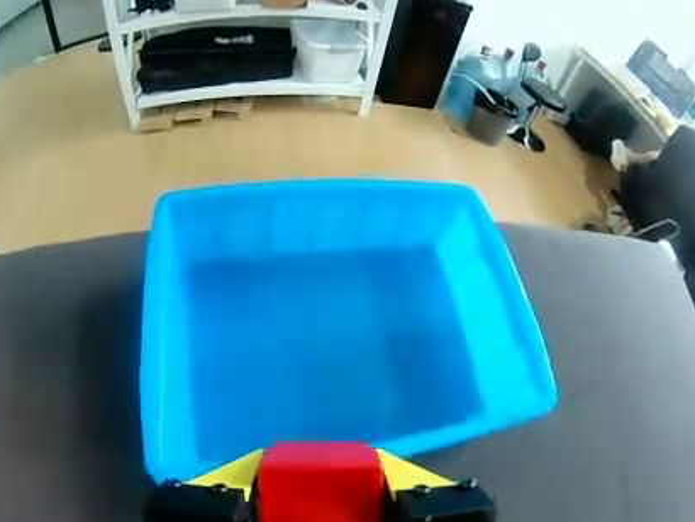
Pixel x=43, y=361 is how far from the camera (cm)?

About 19.1 centimetres.

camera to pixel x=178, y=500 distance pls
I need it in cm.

The depth is 6.3 centimetres.

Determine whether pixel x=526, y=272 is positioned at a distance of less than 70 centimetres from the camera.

Yes.

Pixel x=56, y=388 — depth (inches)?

About 7.2 inches from the camera.

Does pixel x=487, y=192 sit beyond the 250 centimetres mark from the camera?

No.

